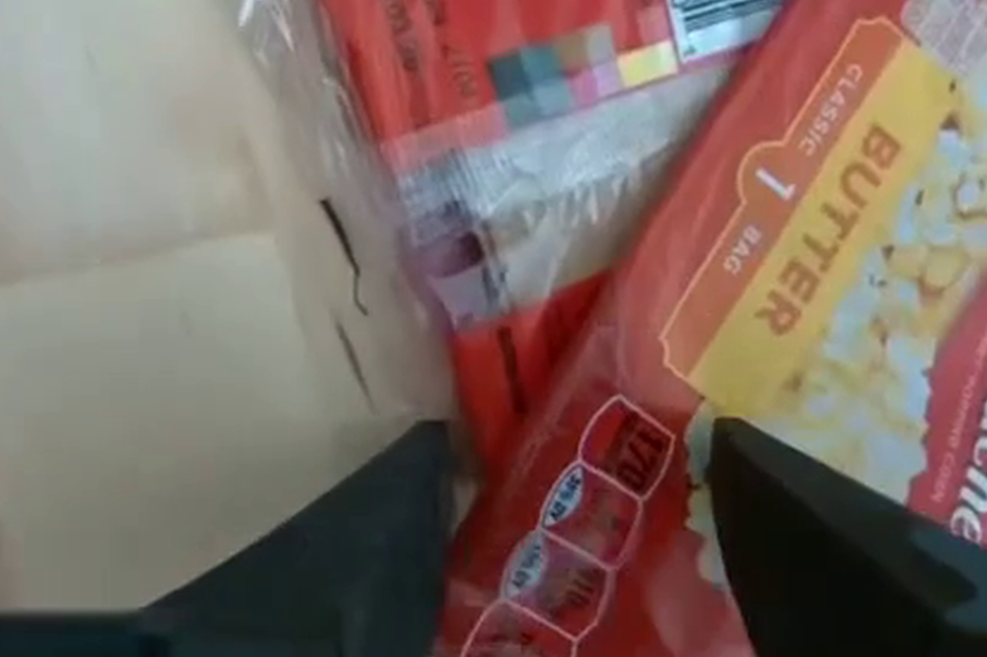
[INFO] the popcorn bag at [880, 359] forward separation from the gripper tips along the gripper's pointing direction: 0.2 inches
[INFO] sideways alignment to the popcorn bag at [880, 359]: 1.7 inches to the right
